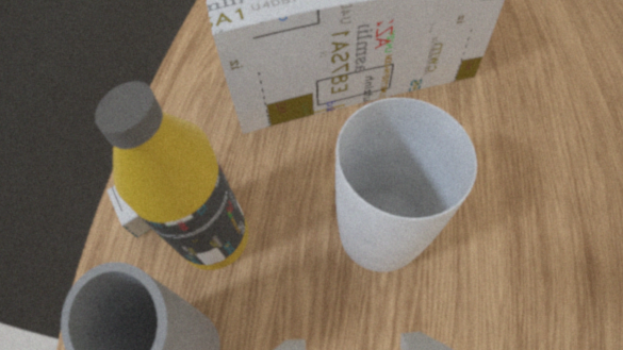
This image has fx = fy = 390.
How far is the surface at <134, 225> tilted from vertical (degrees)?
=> 1°
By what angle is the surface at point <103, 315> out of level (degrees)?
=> 89°
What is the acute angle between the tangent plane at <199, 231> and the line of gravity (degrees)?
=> 0°
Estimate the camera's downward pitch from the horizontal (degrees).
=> 60°
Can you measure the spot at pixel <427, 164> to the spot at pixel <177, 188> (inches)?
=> 6.4 in
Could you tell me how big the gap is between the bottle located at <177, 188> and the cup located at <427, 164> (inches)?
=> 2.6 in
